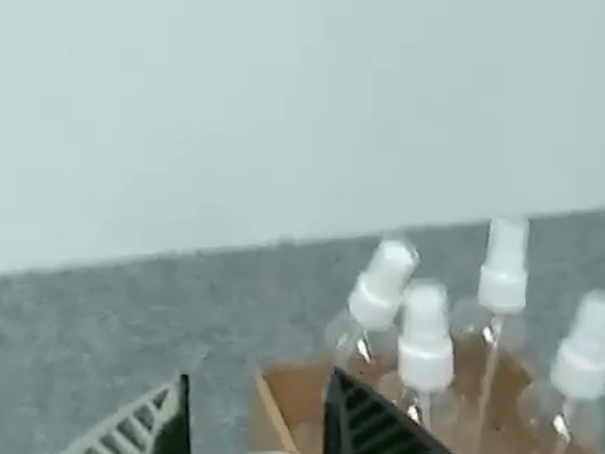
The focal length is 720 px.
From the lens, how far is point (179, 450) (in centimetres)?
11.4

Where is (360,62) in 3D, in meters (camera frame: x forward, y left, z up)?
(0.498, -0.039, 0.110)

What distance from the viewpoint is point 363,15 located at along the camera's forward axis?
0.48m

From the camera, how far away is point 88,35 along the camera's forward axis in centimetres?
44.0

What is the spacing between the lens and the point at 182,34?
454 mm

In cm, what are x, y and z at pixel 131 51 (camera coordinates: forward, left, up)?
(45.3, 10.7, 10.9)

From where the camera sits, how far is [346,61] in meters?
0.49

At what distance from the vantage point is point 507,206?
0.59m

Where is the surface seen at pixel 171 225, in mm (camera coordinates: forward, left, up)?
(537, 99, 1)

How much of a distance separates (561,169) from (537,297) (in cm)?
16.8

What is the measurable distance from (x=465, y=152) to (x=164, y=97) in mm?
234

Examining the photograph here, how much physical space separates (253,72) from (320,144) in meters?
0.08

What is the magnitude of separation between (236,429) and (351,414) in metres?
0.28

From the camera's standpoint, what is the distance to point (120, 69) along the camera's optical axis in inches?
18.07

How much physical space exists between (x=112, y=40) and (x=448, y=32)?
22.1 centimetres

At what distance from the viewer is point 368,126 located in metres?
0.53

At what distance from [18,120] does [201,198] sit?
5.38 inches

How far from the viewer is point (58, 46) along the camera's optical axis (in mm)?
439
